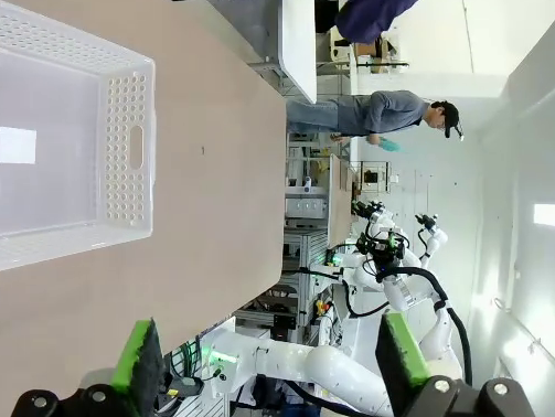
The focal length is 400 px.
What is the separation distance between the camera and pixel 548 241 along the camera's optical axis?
9.922ft

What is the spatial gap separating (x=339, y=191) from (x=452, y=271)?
9.308 feet

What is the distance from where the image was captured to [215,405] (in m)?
1.134

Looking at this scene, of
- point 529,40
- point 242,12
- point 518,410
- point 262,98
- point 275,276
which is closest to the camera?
point 518,410

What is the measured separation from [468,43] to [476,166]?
4.977 ft

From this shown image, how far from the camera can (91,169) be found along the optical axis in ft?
1.465

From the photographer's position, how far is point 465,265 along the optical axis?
4.641 metres

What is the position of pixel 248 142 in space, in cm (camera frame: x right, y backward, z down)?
(-6.8, -94.2, -15.6)

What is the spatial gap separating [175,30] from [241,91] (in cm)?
29.8

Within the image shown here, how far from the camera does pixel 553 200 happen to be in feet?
9.765

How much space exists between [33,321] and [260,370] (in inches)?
32.01

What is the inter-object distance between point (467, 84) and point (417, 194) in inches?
57.86

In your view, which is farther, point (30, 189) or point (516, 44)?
point (516, 44)

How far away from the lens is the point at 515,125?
3.787 metres

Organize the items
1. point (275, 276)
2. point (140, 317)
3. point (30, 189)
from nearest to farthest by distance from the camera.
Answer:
point (30, 189)
point (140, 317)
point (275, 276)

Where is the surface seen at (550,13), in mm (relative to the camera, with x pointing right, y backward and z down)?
(2834, -3078, -1973)

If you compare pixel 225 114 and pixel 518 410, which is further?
pixel 225 114

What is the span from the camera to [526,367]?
120.86 inches

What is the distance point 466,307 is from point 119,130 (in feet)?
16.897

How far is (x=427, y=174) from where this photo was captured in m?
4.676

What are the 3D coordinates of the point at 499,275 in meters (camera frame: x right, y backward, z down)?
(2.570, -4.103, 0.775)

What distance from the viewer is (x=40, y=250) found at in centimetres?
30.1
